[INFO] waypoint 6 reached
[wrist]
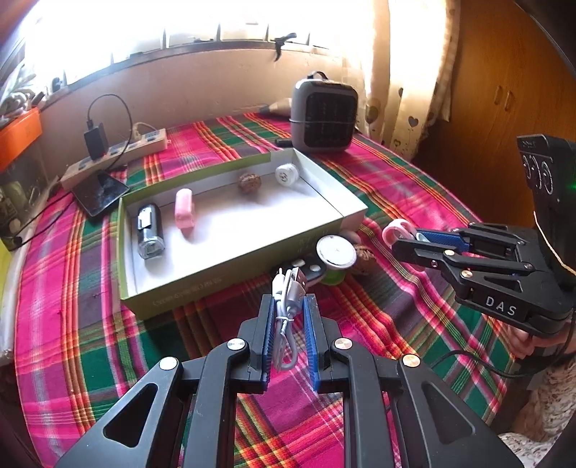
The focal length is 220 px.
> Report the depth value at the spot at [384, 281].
20.1 centimetres
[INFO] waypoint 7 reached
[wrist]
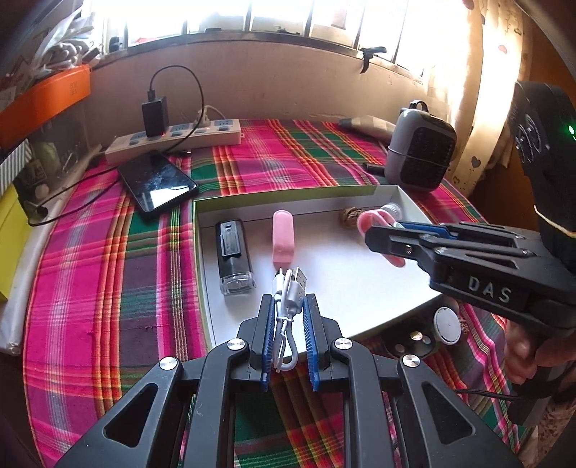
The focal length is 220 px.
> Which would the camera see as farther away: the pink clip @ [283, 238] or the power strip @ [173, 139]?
the power strip
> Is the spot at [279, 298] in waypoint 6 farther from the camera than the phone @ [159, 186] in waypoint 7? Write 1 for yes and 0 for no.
0
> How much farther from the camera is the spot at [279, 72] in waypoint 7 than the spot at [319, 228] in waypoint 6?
20.7 centimetres
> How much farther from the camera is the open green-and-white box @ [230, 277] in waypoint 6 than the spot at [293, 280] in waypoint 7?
4.6 centimetres
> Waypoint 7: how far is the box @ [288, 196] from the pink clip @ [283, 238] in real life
5.2 centimetres
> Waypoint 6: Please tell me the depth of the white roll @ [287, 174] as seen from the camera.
26.8 centimetres
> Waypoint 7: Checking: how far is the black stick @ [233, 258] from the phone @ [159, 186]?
15.9 centimetres
